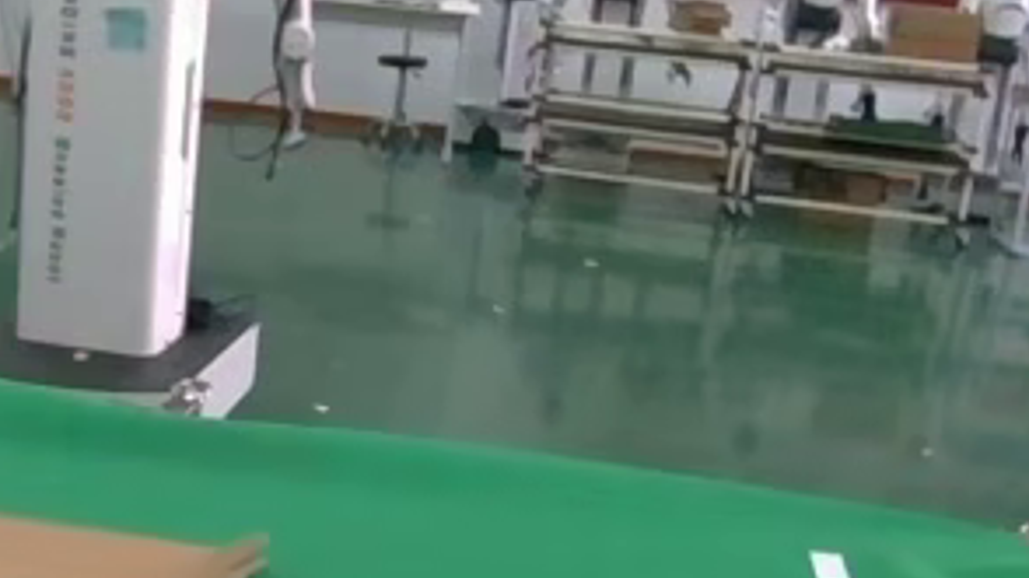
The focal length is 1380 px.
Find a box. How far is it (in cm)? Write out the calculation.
Pixel: (929, 33)
Edges: (889, 28), (979, 39)
Apparent size = √((979 - 889)² + (39 - 28)²) = 91 px
Physical size ≈ 37.8 cm
Distance from the camera = focal length × physical size / apparent size = 1380 × 37.8 / 91 = 573.2 cm
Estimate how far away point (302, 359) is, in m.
3.657
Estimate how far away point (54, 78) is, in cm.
249.5
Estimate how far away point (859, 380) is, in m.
3.922
